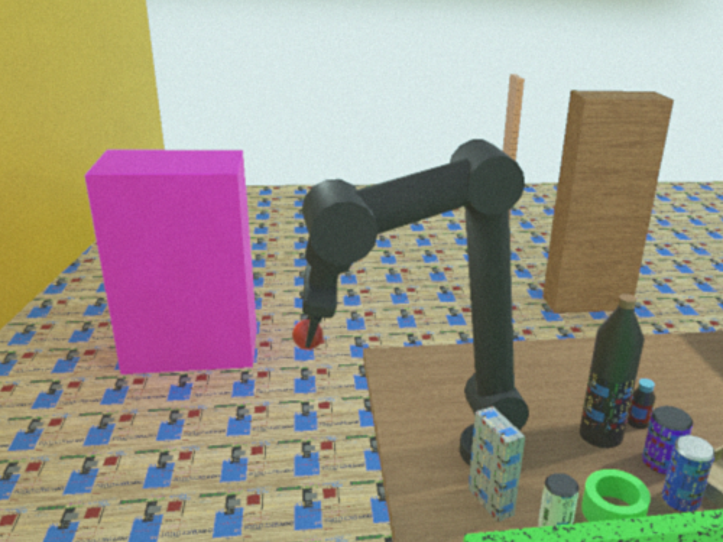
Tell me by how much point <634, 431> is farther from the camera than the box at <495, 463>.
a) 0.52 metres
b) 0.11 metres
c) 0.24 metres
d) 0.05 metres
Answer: c
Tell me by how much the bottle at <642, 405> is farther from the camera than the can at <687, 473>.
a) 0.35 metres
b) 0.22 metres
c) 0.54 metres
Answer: b
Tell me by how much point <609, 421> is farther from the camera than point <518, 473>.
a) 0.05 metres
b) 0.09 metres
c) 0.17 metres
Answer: c
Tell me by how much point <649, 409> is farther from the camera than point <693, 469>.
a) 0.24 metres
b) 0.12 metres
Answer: a
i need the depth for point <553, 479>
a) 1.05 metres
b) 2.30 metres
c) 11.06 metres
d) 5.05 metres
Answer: a
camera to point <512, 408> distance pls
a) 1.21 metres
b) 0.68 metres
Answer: a
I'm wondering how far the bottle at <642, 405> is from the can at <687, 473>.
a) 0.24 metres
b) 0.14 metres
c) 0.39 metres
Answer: a
